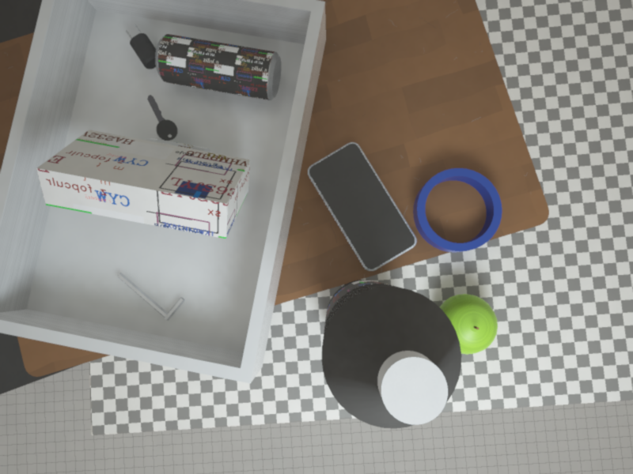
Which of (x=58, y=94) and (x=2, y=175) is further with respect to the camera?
(x=58, y=94)

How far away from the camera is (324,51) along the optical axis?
53.5cm

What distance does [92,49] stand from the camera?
543mm

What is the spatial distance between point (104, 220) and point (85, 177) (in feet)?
0.466

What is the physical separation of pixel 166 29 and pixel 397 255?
0.394m

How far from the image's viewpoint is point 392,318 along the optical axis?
24.9 centimetres

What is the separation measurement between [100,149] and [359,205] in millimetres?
279

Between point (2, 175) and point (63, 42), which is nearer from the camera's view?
point (2, 175)

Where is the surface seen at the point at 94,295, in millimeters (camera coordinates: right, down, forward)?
(-262, 69, 519)

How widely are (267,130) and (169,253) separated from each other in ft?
0.614

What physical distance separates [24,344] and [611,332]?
68.0 centimetres

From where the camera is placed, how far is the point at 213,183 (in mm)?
419

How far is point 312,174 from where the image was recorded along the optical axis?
0.516 meters

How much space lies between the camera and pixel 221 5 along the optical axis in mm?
483

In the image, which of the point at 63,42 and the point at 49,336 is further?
the point at 63,42

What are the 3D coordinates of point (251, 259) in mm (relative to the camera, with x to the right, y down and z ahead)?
(-77, 26, 516)

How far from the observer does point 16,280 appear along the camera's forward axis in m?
0.494

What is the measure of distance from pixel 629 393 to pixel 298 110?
1.577ft

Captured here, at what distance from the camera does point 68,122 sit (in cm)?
53.3

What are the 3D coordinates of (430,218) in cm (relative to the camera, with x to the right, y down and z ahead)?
(13.3, -2.2, 51.6)

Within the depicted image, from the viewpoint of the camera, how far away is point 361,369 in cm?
23.6
